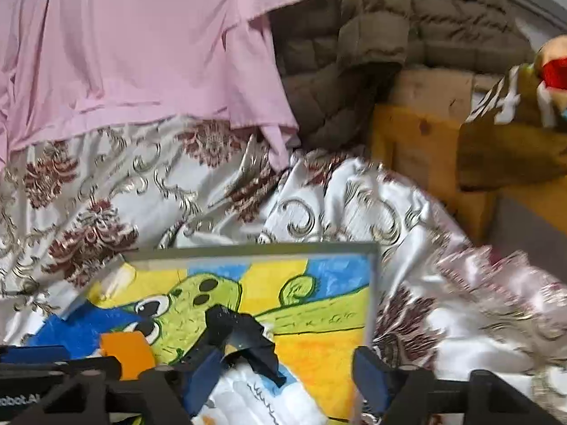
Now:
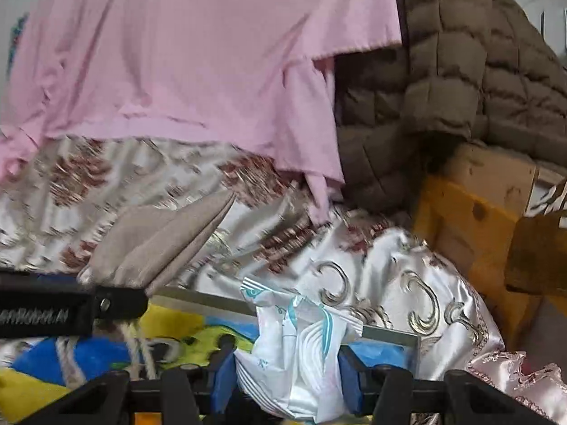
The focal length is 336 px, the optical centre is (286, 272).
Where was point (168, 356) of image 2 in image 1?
[159, 310]
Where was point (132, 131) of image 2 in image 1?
[91, 124]
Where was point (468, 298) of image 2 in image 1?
[424, 204]
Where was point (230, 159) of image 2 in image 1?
[187, 128]
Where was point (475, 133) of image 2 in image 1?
[412, 58]
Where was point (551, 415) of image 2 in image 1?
[519, 294]
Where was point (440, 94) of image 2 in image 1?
[369, 28]
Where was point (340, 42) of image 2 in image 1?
[271, 0]
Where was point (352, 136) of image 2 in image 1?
[298, 84]
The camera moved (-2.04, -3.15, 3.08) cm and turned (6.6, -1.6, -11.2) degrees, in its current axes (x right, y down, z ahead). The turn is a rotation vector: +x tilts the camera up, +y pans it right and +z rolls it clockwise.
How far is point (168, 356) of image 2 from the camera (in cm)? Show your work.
Same point in image 1: (159, 310)
Lens distortion: too large to triangulate
Depth by eye ≈ 32.9 cm
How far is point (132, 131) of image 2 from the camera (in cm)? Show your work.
Same point in image 1: (91, 124)
Lens distortion: too large to triangulate
Depth by eye ≈ 61.6 cm
